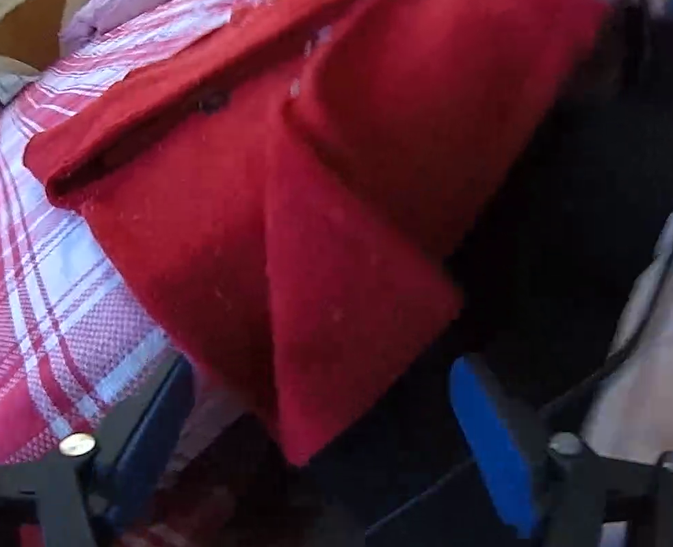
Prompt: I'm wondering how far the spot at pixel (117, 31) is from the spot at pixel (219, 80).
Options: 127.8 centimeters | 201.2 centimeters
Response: 127.8 centimeters

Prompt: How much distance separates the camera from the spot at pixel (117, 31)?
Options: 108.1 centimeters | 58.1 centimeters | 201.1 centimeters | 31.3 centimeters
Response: 108.1 centimeters

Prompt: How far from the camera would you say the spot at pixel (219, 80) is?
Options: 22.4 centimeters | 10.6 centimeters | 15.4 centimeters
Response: 22.4 centimeters

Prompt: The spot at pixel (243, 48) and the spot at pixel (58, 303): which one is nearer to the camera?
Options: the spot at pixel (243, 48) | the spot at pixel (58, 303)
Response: the spot at pixel (58, 303)

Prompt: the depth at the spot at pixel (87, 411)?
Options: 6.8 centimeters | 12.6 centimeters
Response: 12.6 centimeters

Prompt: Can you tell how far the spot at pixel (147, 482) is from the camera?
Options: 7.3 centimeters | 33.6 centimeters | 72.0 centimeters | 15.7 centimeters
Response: 7.3 centimeters

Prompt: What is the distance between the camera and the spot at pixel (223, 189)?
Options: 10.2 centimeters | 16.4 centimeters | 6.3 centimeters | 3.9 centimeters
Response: 16.4 centimeters

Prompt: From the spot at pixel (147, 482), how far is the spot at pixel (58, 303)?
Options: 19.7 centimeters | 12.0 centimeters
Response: 12.0 centimeters

